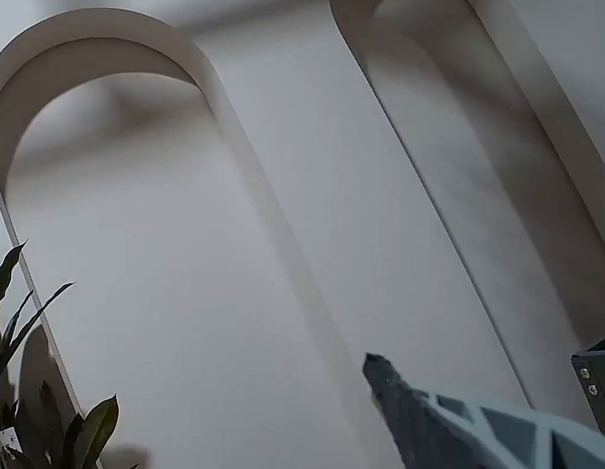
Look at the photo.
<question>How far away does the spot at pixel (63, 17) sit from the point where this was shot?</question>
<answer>1.75 meters</answer>
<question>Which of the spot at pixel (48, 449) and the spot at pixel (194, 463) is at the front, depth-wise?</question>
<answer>the spot at pixel (48, 449)</answer>
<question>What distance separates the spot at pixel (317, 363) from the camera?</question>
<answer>1.90 meters</answer>
